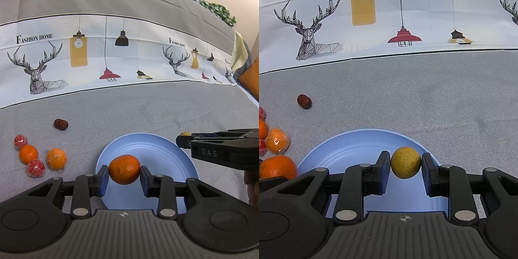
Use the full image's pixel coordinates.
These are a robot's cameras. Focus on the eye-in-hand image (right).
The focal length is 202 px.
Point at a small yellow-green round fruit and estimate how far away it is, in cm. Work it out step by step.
Location: (405, 161)
Opposite edges: (406, 147), (406, 179)
Span in pixels = 179 - 147 = 32 px
Actual span ≈ 2.2 cm
Distance from the camera = focal length × actual span / span in pixels = 202 × 2.2 / 32 = 13.9 cm
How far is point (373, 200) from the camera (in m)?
0.22
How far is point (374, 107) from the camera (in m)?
0.33
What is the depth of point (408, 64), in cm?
40.2
